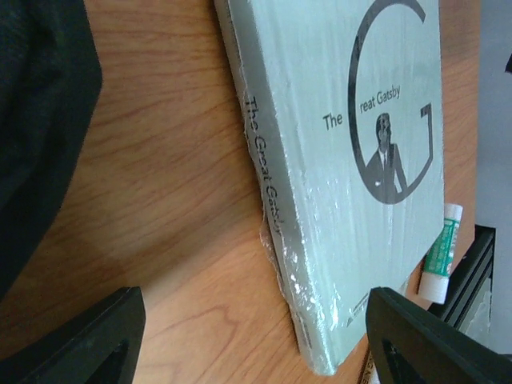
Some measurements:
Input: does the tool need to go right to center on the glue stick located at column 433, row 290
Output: Yes.
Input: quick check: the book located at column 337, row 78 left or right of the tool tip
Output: Right.
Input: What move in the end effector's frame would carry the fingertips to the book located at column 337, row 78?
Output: 3.3 centimetres right, 6.1 centimetres up, 6.1 centimetres forward.
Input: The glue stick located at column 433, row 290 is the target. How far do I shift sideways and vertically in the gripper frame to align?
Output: 13.8 centimetres right, 9.8 centimetres down.
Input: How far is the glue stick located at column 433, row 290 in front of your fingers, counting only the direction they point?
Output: 11.6 centimetres.
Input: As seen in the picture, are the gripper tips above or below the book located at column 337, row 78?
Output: Below.
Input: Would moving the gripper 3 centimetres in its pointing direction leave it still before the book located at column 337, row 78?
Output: Yes.
